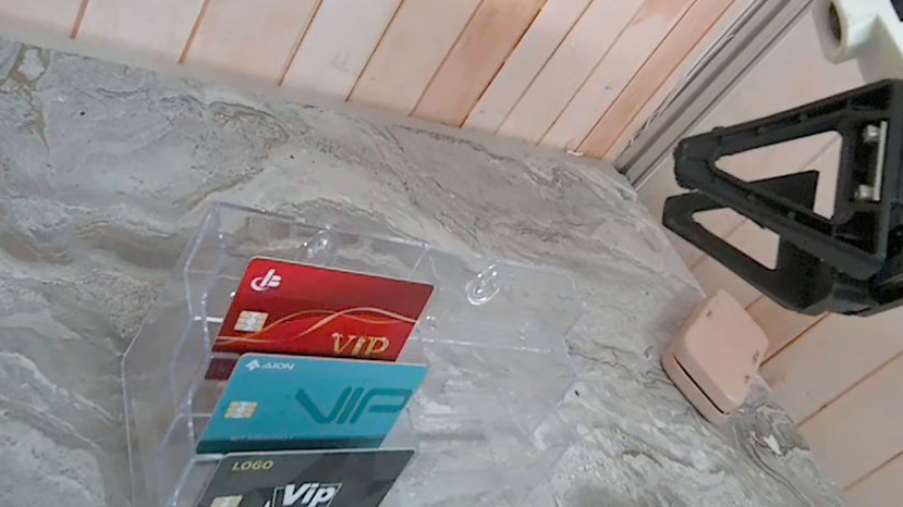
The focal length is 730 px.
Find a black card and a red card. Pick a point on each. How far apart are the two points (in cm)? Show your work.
Black card: pixel (288, 498), depth ≈ 28.4 cm
Red card: pixel (320, 309), depth ≈ 28.6 cm
Difference in the image plane ≈ 6.9 cm
Depth difference = 28.6 - 28.4 = 0.2 cm
Straight-line distance = √(difference in the image plane² + depth difference²) = √(6.9² + 0.2²) = 6.9 cm
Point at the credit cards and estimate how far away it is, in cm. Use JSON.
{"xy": [309, 402], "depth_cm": 28.6}
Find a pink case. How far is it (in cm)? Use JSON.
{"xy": [716, 353], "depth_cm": 60.2}
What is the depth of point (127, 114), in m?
0.41
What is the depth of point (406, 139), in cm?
57.2
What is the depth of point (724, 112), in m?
0.81
